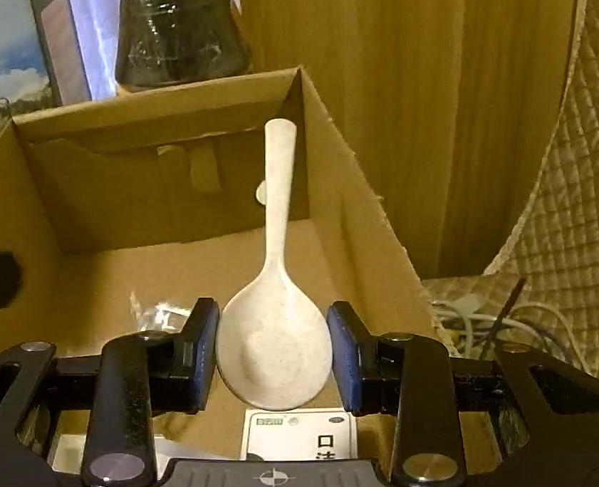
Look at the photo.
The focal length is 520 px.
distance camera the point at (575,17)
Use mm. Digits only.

678

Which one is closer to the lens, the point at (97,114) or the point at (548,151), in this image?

point at (97,114)

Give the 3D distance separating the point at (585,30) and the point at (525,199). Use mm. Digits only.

363

